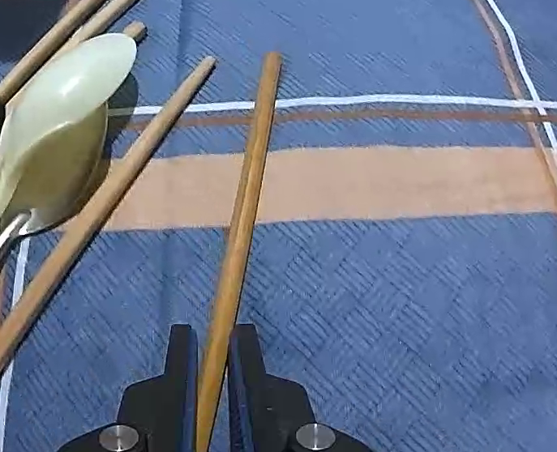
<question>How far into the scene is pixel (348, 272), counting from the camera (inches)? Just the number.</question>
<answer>5.6</answer>
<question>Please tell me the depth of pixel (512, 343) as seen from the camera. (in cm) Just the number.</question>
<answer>13.2</answer>
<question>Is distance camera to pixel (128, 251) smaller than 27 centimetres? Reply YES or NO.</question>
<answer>YES</answer>
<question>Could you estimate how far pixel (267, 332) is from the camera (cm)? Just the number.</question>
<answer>13.3</answer>
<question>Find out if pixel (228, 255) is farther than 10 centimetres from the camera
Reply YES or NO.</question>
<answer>YES</answer>
